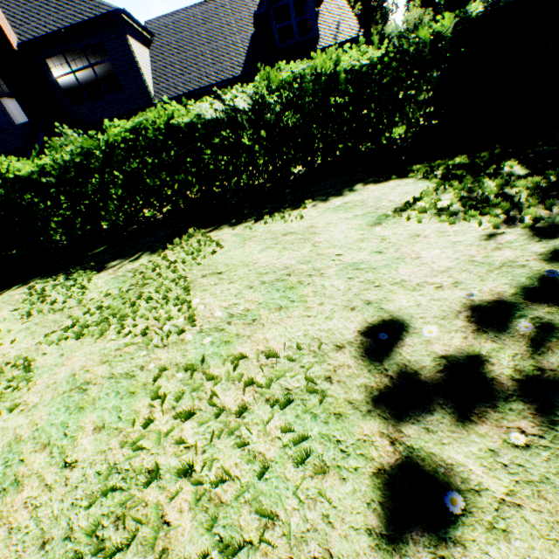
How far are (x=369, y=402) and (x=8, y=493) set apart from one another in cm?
261

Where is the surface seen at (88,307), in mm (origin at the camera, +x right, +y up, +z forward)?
(-2939, -437, 4305)

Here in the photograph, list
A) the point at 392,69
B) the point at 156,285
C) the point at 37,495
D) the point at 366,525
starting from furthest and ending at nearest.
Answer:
the point at 392,69
the point at 156,285
the point at 37,495
the point at 366,525

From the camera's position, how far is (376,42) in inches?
236

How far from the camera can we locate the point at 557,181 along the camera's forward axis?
328 cm

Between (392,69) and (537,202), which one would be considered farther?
(392,69)

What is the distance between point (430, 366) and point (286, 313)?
1303mm

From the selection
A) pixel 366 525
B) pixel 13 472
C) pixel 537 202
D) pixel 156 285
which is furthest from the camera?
pixel 156 285

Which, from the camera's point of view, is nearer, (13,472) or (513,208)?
(13,472)

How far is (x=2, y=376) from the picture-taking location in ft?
11.2

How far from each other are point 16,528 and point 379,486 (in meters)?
2.27

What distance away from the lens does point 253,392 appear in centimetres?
210

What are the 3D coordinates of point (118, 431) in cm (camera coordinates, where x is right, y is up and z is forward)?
(-124, -116, 215)

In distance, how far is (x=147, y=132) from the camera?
6.24m

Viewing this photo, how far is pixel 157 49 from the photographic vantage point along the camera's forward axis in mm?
15117

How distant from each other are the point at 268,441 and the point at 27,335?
4437 millimetres

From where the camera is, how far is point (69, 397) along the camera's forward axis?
2.57 metres

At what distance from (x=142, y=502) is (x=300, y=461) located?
3.27ft

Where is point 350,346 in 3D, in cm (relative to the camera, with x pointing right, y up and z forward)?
(55, -52, 217)

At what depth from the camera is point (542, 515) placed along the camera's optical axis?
1.14 metres

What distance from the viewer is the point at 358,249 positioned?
3.32 meters

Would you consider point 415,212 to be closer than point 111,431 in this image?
No

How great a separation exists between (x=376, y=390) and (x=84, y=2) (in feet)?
63.8
